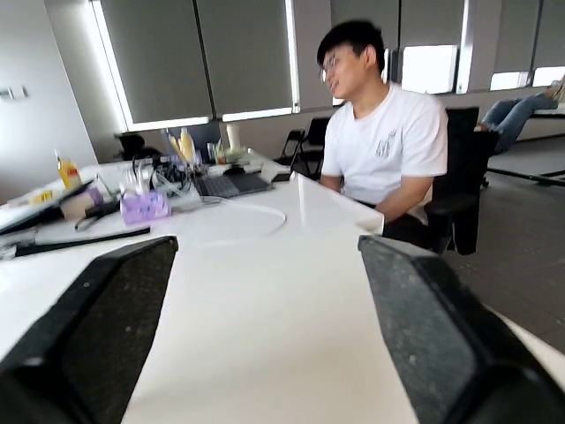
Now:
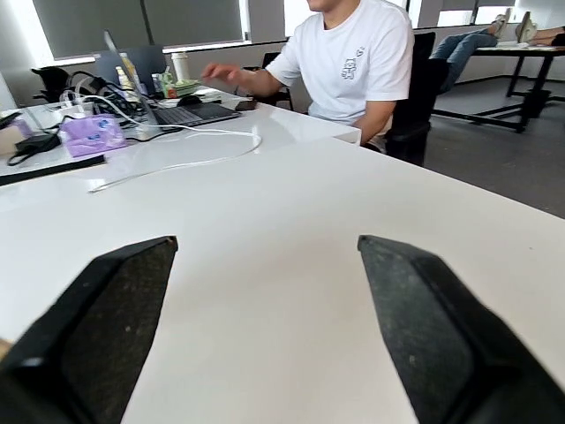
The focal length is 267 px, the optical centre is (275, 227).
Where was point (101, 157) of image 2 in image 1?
[148, 228]
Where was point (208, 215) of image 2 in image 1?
[215, 310]
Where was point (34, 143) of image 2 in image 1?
[98, 210]
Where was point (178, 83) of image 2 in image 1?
[229, 151]
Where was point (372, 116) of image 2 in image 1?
[407, 190]
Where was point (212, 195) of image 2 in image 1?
[225, 285]
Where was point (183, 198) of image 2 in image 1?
[200, 285]
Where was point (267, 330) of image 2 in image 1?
out of view
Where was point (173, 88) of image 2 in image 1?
[223, 157]
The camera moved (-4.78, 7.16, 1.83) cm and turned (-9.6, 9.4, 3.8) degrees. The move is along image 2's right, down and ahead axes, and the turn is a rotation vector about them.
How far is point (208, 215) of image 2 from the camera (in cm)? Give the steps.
Same point in image 1: (215, 310)
Lens distortion: small
With the camera's turn undone = (215, 310) rotated by (9.6, -9.4, -3.8) degrees = (174, 271)
Shift in y = 271 - 215 = 56 px
Pixels from centre = 271 - 227 = 44 px
Depth = (focal length * move down - pixels from centre * move ahead) / shift = (267 * 7.16 - 44 * 1.83) / 56 = (1911.72 - 80.52) / 56 = 1831.2 / 56 = 32.7 cm
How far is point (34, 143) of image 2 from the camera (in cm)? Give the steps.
Same point in image 1: (98, 210)
Lens distortion: small
With the camera's turn undone = (98, 210) rotated by (9.6, -9.4, -3.8) degrees = (19, 174)
Shift in y = 174 - 143 = 31 px
Pixels from centre = 174 - 227 = -53 px
Depth = (focal length * move down - pixels from centre * move ahead) / shift = (267 * 7.16 - (-53) * 1.83) / 31 = (1911.72 - (-96.99)) / 31 = 2008.71 / 31 = 64.8 cm
